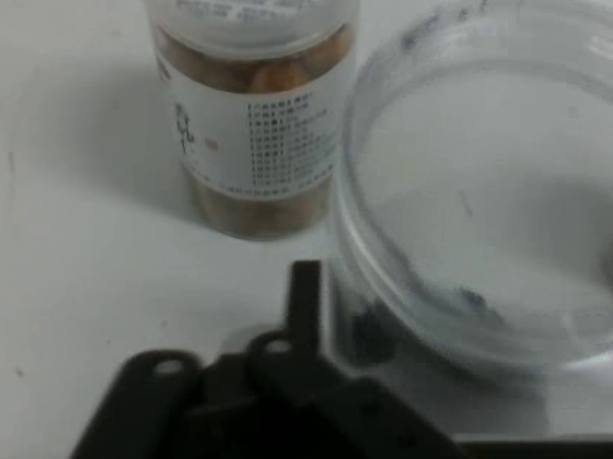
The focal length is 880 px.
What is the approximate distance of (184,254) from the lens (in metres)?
0.328

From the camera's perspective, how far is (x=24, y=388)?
0.994 ft

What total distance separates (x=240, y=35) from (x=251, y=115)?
1.30 inches

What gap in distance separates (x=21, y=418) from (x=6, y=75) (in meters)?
0.148

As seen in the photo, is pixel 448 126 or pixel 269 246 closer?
pixel 269 246

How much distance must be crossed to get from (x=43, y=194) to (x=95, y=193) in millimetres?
19

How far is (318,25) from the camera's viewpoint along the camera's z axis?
0.784ft

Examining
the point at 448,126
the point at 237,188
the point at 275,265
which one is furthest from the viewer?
the point at 448,126

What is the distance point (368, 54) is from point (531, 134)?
3.04 inches

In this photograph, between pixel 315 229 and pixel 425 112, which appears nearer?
pixel 315 229

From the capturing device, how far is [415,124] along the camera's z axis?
1.173ft

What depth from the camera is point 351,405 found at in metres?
0.118

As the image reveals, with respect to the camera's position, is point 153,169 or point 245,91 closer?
point 245,91

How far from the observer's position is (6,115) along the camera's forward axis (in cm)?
35.8

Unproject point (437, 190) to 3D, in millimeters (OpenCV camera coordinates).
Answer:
(51, -15, 342)

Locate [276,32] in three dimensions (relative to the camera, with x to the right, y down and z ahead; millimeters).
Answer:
(-8, -53, 235)

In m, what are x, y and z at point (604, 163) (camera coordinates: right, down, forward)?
(0.119, -0.026, 0.348)

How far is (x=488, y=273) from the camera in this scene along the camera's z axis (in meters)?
0.325

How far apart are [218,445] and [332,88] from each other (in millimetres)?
152

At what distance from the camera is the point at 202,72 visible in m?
0.250

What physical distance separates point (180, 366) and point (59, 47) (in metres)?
0.272

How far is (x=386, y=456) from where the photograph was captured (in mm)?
106

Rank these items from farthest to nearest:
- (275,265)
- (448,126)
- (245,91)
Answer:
(448,126), (275,265), (245,91)
